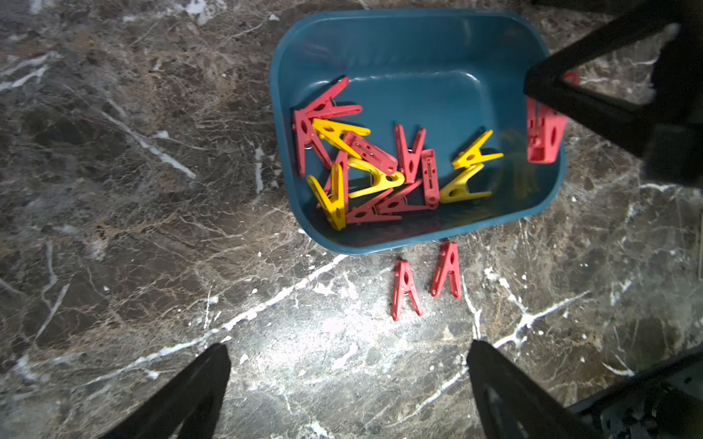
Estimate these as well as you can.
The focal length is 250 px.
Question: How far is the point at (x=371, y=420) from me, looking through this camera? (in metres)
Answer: ~0.245 m.

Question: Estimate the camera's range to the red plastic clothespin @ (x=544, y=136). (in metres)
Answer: ~0.164 m.

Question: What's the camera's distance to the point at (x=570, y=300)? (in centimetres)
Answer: ~30.1 cm.

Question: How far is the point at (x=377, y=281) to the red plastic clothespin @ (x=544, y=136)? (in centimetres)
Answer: ~17.3 cm.

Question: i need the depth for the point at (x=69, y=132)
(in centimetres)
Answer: ~19.6 cm.

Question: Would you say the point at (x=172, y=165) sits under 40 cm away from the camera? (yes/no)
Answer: Yes.

